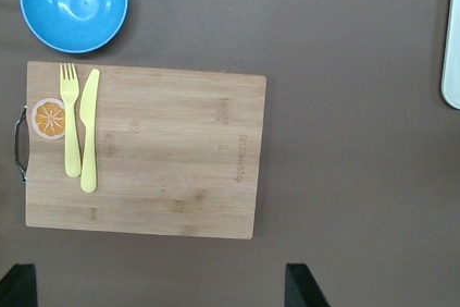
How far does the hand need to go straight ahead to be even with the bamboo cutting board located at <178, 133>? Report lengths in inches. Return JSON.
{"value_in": 16.8}
